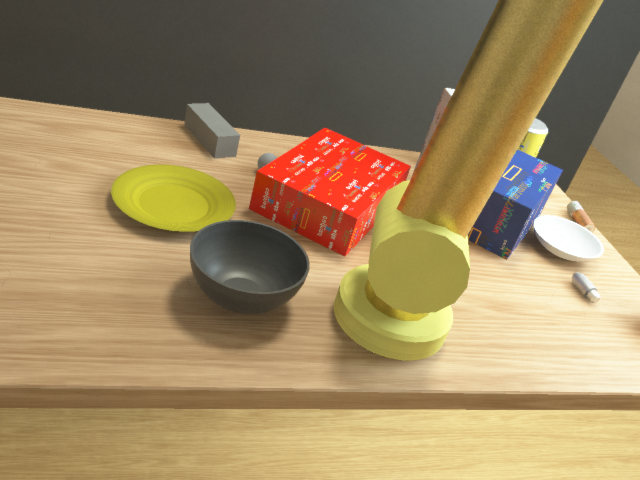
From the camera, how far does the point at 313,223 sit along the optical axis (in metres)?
0.84

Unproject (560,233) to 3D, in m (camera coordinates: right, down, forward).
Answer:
(0.373, -0.010, 1.029)

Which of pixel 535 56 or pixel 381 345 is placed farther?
pixel 381 345

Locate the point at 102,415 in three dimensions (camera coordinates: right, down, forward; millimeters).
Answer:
(-533, 430, 1625)

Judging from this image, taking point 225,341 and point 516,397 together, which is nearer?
point 225,341

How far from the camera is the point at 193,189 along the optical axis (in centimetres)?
88.1

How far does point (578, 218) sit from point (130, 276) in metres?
0.72

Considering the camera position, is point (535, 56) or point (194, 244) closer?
point (535, 56)

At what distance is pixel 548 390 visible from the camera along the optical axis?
0.73 m

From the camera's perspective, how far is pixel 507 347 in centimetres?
77.5

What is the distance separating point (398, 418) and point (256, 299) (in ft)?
4.27

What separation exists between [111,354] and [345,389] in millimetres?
227

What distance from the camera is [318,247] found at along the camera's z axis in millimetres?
849

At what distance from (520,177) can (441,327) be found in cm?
35.0

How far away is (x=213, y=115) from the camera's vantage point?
1.01m

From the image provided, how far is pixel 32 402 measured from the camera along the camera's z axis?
0.58 metres

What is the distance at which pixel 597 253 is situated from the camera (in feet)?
3.21
